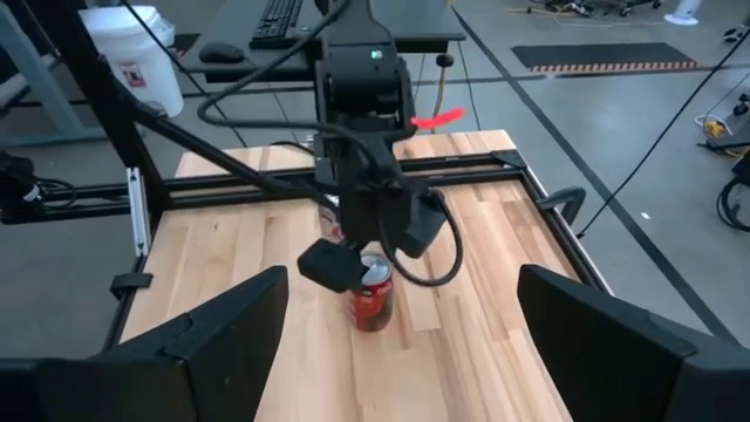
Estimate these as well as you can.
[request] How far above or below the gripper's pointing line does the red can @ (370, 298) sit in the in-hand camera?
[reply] 22.1 cm down.
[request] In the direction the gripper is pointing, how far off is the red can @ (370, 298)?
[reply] 32.9 cm.
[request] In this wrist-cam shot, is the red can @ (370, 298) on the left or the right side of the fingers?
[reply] Left.
